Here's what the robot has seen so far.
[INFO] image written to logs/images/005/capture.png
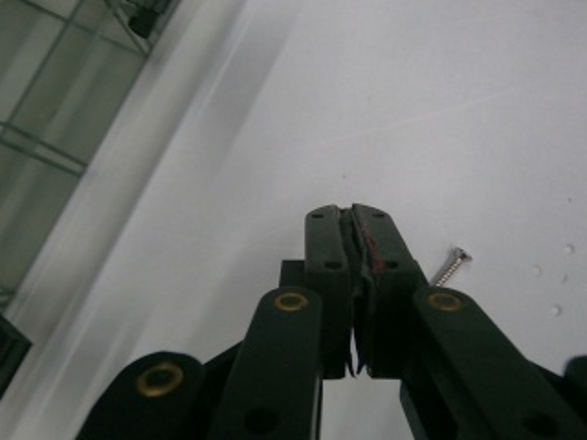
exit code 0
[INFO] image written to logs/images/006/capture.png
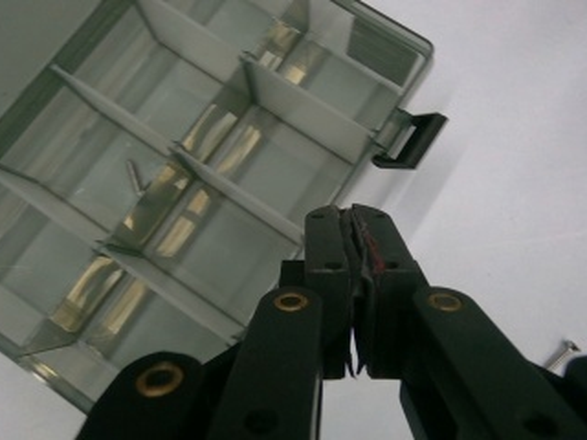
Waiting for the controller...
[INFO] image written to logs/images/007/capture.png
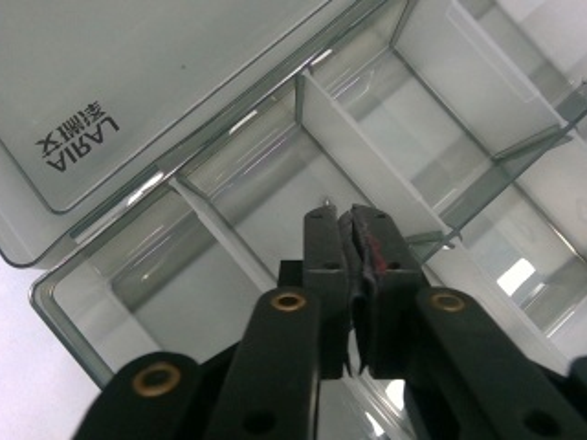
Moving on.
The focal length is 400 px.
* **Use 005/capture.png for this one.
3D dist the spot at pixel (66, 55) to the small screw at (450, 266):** 0.133 m
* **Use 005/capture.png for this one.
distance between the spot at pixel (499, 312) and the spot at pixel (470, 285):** 0.014 m
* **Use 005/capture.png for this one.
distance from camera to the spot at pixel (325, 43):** 0.150 m
